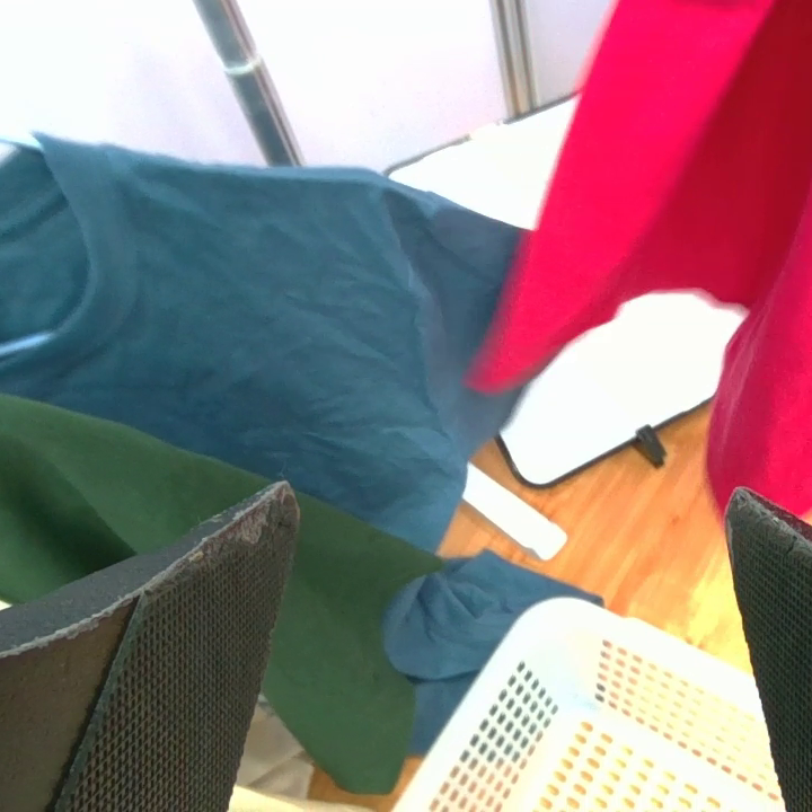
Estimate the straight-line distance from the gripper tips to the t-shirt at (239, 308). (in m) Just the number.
0.212
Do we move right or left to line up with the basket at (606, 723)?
right
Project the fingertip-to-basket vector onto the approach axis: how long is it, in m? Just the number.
0.081
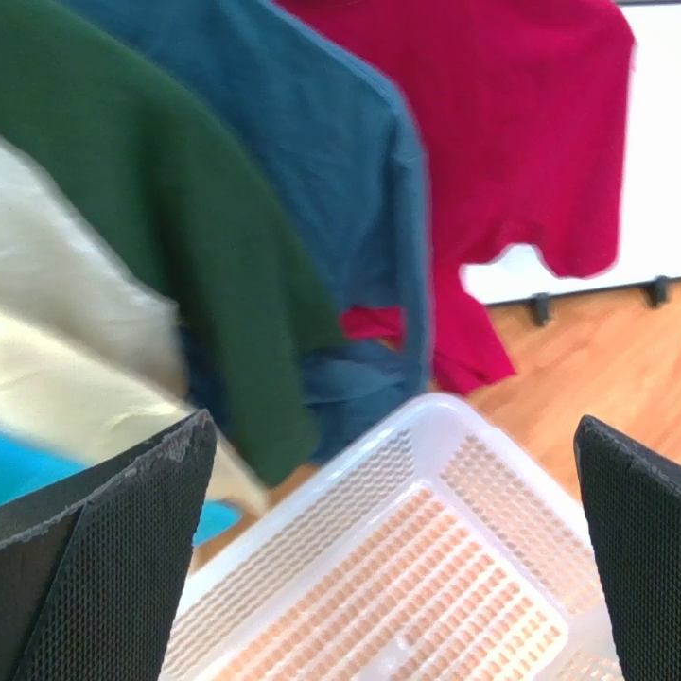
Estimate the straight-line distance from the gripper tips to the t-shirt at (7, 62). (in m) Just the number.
0.187
